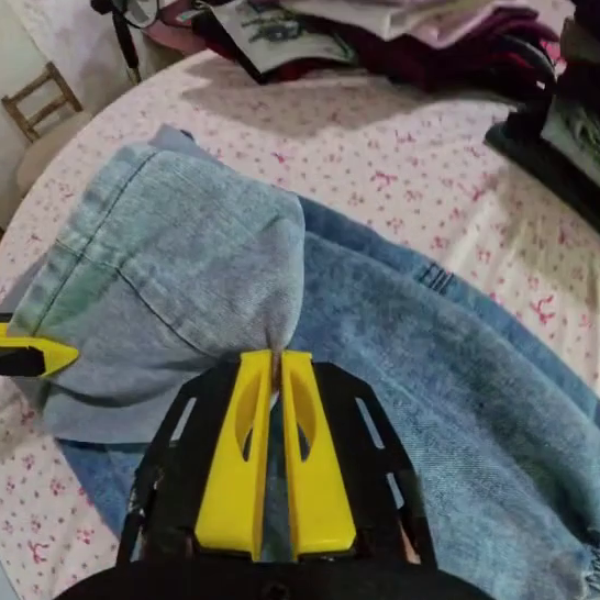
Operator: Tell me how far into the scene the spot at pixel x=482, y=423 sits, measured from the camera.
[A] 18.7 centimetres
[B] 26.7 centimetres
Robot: [A] 18.7 centimetres
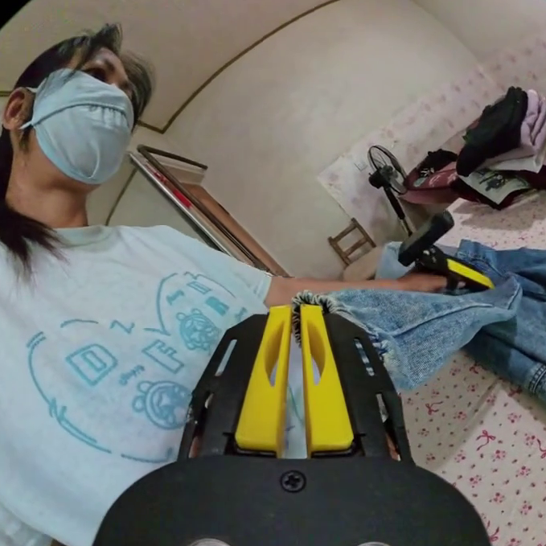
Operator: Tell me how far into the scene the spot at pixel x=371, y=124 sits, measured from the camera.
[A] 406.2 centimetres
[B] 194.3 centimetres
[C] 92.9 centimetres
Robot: [B] 194.3 centimetres
